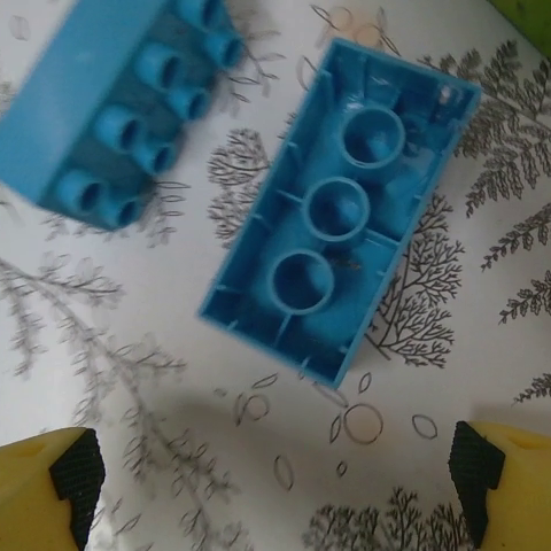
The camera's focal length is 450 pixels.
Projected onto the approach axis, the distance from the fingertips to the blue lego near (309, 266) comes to 2 centimeters.
